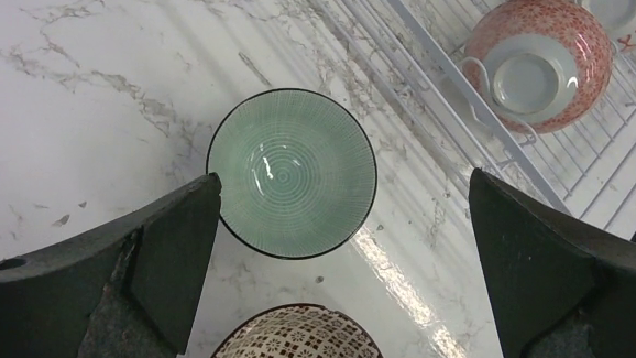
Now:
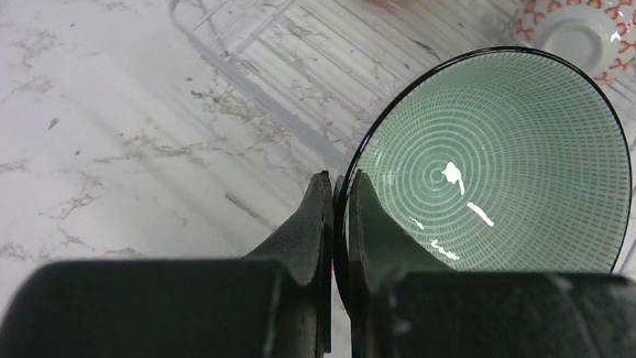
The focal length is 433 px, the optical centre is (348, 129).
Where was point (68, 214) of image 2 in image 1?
[56, 20]
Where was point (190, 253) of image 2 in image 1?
[188, 100]
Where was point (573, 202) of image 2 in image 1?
moved
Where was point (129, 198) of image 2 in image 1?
[131, 25]
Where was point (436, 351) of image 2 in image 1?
on the gripper
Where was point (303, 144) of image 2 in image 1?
[328, 31]
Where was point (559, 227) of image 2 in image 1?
moved
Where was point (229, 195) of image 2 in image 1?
[243, 55]
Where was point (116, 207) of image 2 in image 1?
[114, 30]
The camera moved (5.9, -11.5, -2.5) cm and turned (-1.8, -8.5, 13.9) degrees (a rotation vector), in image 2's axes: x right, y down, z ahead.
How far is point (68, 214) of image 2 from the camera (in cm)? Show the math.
Match in image 1: (56, 20)
Lens distortion: small
Without the rotation = (56, 20) rotated by (1.8, 8.5, -13.9) degrees = (123, 76)
Disparity in y = 76 - 214 = -138 px
Pixels from centre = 76 - 129 = -53 px
Depth = (focal length · move down - pixels from centre · move ahead) / disparity = (433 · (-11.5) - (-53) · (-2.5)) / (-138) = (-4979.5 - 132.5) / (-138) = -5112 / (-138) = 37.0 cm
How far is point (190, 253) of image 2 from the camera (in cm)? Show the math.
Match in image 1: (188, 100)
Lens distortion: small
Without the rotation = (188, 100) rotated by (1.8, 8.5, -13.9) degrees = (253, 118)
Disparity in y = 118 - 253 = -135 px
Pixels from centre = 118 - 129 = -11 px
Depth = (focal length · move down - pixels from centre · move ahead) / disparity = (433 · (-11.5) - (-11) · (-2.5)) / (-135) = (-4979.5 - 27.5) / (-135) = -5007 / (-135) = 37.1 cm
